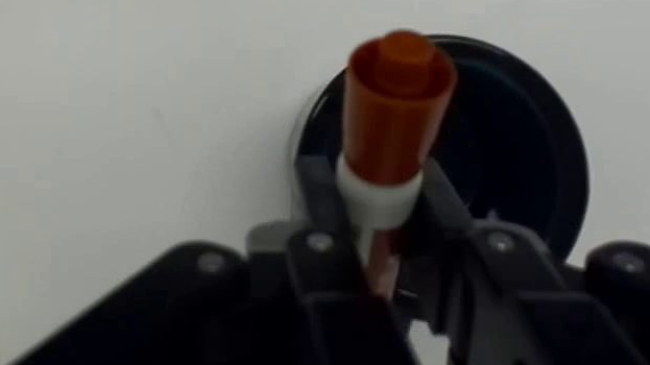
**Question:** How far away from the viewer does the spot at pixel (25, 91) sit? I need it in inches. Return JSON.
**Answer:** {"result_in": 13.5}

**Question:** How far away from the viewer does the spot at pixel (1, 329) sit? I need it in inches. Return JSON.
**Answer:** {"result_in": 13.8}

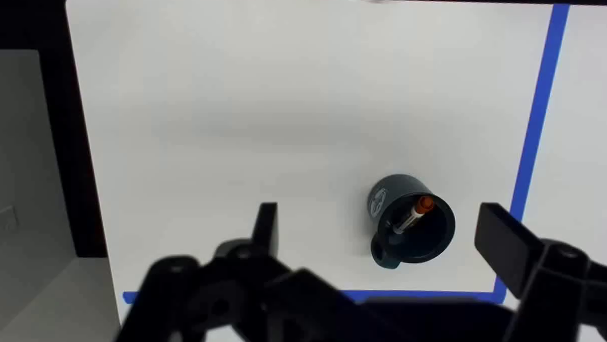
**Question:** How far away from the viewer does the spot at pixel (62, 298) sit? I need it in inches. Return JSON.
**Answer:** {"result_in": 44.3}

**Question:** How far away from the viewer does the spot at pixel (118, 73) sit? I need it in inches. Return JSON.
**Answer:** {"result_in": 19.7}

